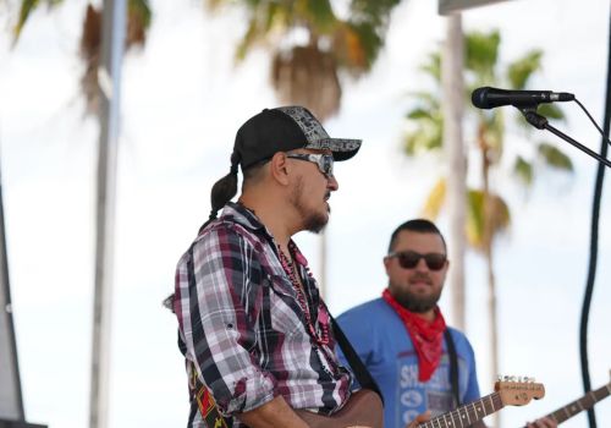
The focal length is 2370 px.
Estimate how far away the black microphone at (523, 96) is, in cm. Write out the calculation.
Opposite edges: (470, 98), (574, 98)
Real size parallel to the image plane ≈ 28.4 cm
Size in the image = 574 - 470 = 104 px
Distance from the camera = focal length × real size / size in the image = 2370 × 28.4 / 104 = 647.2 cm
